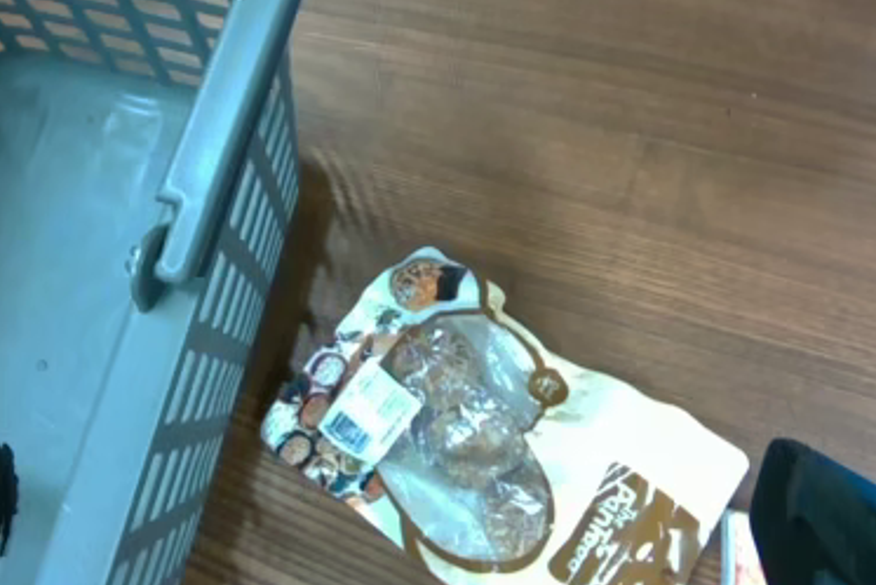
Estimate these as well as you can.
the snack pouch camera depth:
40 cm
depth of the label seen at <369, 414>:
42 cm
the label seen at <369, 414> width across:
4 cm
